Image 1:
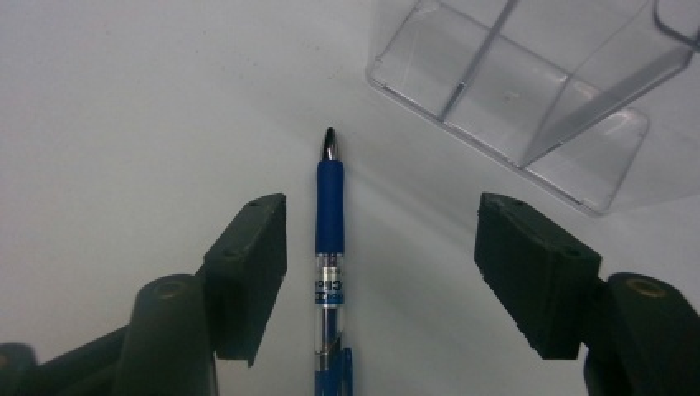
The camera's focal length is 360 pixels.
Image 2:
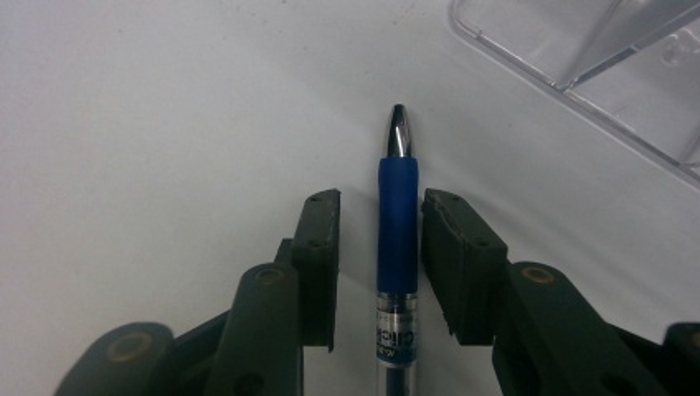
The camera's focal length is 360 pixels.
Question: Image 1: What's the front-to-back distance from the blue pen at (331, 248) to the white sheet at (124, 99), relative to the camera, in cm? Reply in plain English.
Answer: Just about 2.6 cm.

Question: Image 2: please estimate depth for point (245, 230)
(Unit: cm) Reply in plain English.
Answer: Depth: 11.5 cm.

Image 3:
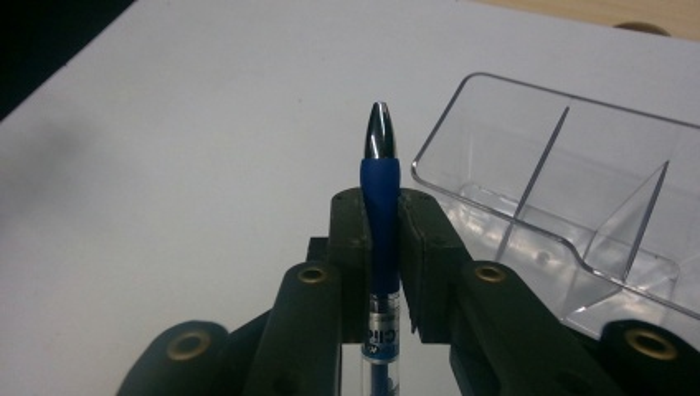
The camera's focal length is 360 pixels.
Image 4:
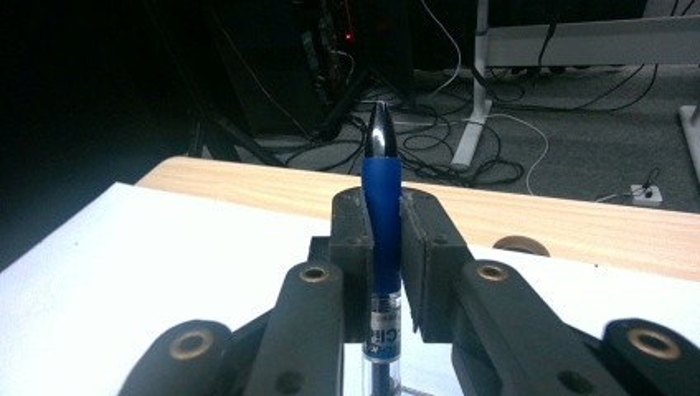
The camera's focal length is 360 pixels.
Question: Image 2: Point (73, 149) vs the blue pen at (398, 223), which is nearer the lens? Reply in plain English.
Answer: Looks like the blue pen at (398, 223).

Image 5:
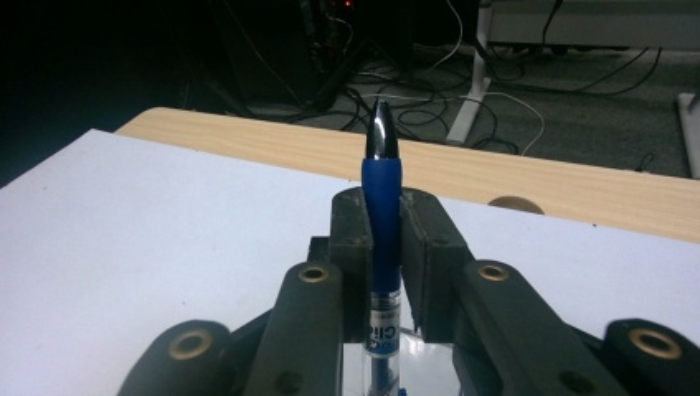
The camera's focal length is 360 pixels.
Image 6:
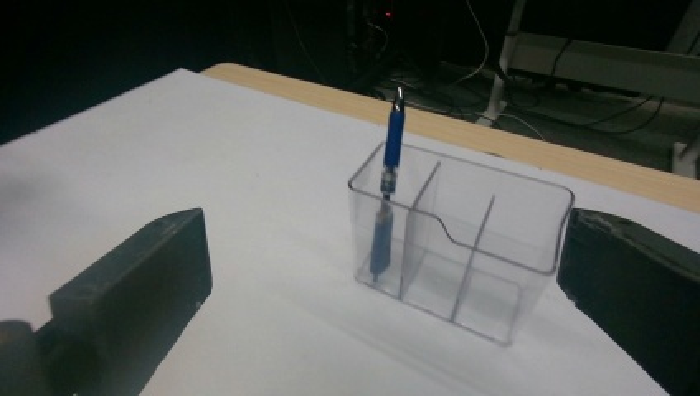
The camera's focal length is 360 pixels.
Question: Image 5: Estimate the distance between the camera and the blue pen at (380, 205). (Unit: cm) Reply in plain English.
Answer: Looks like 9.8 cm.

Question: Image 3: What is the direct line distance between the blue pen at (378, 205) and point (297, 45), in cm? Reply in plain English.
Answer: Somewhere around 30.7 cm.

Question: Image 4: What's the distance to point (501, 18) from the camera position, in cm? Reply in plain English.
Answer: Estimated at 141.7 cm.

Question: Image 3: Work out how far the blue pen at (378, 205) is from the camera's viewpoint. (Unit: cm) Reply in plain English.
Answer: Around 9.5 cm.

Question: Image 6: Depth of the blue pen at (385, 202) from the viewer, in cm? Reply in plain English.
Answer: 21.9 cm.

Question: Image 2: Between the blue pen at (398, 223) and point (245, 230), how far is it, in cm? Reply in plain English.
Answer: 5.2 cm

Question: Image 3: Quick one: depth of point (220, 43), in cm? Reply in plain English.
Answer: Around 39.0 cm.

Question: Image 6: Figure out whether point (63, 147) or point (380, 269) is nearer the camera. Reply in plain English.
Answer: That would be point (380, 269).

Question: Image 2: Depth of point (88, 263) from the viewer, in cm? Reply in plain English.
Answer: Looks like 11.7 cm.

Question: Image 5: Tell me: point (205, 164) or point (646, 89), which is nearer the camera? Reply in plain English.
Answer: Point (205, 164) is the nearer one.

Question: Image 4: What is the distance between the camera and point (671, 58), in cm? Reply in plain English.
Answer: I'd estimate 121.7 cm.

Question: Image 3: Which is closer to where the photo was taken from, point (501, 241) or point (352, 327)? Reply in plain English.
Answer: Point (352, 327) is nearer.

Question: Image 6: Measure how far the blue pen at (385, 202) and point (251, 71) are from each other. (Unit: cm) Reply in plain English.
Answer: They're about 55.3 cm apart.

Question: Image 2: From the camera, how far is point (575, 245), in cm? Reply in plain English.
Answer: Depth: 11.0 cm.

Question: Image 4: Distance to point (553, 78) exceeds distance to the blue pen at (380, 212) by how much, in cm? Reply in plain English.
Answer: Looks like 168.4 cm.

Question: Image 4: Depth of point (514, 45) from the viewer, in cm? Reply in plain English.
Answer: About 138.6 cm from the camera.

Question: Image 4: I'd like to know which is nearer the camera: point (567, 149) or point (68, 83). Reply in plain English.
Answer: Point (68, 83) is nearer.

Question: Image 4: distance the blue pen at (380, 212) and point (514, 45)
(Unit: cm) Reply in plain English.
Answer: Just about 155.0 cm.

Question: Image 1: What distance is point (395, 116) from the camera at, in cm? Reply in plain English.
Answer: Point (395, 116) sits about 16.5 cm away.

